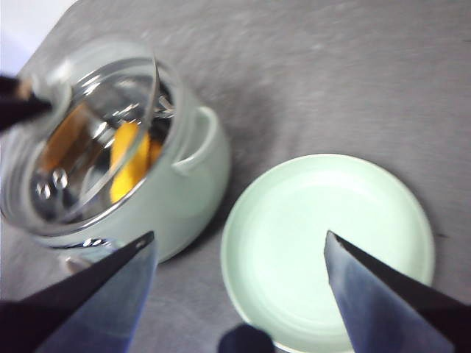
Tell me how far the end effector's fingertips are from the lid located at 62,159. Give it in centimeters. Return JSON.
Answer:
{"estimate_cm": 39.0}
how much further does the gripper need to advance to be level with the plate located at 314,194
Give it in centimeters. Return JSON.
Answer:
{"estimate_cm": 22.2}
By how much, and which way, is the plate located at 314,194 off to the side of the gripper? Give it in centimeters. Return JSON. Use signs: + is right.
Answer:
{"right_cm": 8.2}
